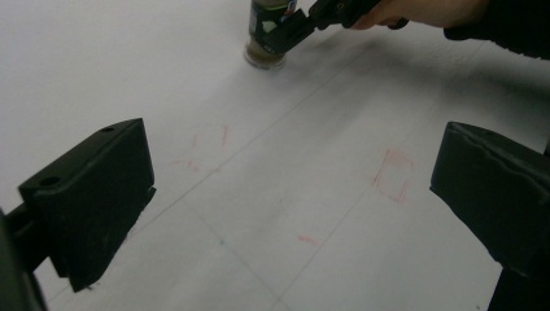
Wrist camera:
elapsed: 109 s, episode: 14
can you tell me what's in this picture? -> a black gripper's two jaws are open over a white surface with faint lines and reddish marks, while a hand and a black tool reach toward a jar-like container at the top.
camera to the point at x=42, y=78 longer than camera to the point at x=345, y=254? (yes/no) -> yes
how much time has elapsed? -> 109 s
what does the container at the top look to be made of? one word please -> glass
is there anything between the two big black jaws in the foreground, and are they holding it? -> no, they're holding nothing
